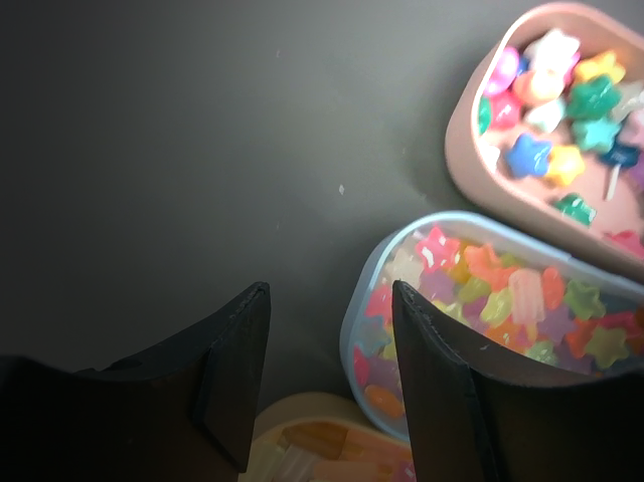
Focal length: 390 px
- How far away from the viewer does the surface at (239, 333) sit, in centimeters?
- 10.1cm.
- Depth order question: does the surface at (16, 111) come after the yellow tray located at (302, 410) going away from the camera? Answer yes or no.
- Yes.
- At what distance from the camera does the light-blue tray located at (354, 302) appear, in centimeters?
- 19.1cm.
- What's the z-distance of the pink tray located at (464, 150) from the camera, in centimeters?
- 19.0cm.
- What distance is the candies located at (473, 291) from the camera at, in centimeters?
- 19.7cm.
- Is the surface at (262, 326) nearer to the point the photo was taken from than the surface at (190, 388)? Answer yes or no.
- No.
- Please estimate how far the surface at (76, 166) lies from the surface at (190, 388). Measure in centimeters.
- 17.9cm.
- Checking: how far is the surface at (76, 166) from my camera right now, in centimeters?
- 19.9cm.
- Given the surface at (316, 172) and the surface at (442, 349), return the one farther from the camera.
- The surface at (316, 172).
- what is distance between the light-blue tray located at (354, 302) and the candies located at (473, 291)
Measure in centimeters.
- 6.0cm.
